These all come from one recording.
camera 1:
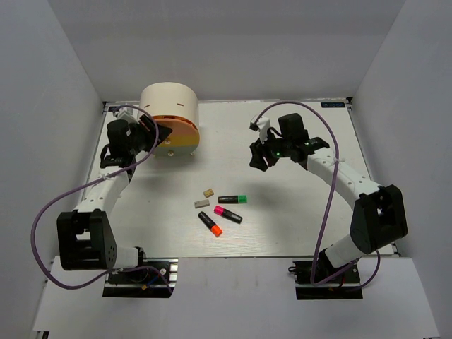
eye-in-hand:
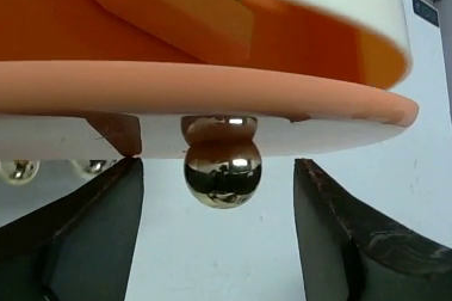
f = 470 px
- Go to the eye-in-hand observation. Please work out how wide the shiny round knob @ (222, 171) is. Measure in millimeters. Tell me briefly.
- roughly 20 mm
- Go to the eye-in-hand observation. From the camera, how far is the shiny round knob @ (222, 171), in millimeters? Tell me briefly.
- Roughly 119 mm from the viewpoint.
